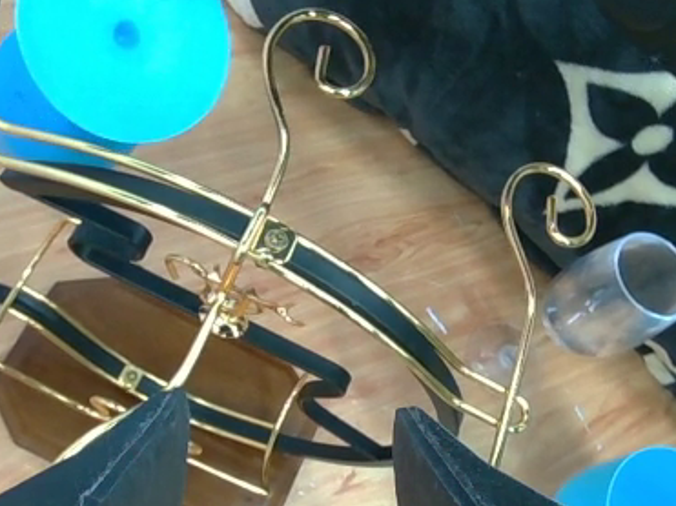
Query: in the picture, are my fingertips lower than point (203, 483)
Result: No.
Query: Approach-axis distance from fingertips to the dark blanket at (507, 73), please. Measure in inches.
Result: Around 14.6 inches.
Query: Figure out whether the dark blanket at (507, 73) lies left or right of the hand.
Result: Right.
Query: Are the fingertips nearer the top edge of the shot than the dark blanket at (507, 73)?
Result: No.
